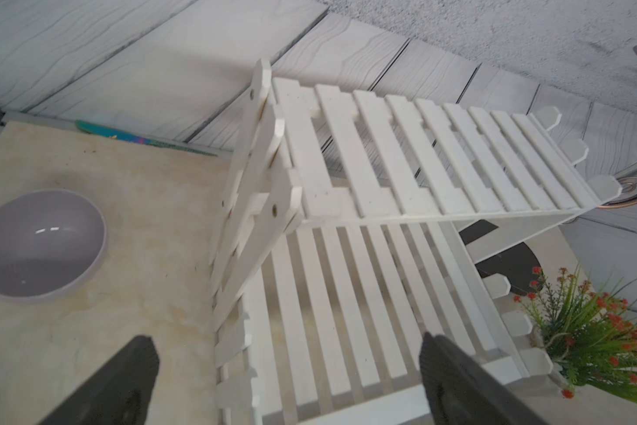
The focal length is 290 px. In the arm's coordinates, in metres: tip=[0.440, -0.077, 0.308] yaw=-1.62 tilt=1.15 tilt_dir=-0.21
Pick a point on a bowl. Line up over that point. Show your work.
Bowl: at (37, 245)
Where the gripper would land: (194, 394)
Gap right in the image ≈ -0.198 m
Gap up in the image ≈ 0.127 m
Image right, in the arm's axes = (cos(yaw), sin(yaw)) = (cos(-1.62), sin(-1.62)) = (-0.049, -0.999)
Image up, in the arm's axes = (-sin(yaw), cos(yaw)) = (0.999, -0.049)
Move = gap right × image right + gap up × image up = -0.198 × (-0.049, -0.999) + 0.127 × (0.999, -0.049) = (0.137, 0.192) m
New position = tip + move = (0.440, -0.077) + (0.137, 0.192) = (0.577, 0.115) m
Distance to move = √(0.137² + 0.192²) = 0.236 m
Lined up to begin with (within 0.02 m)? 0.236 ≥ 0.02, so no
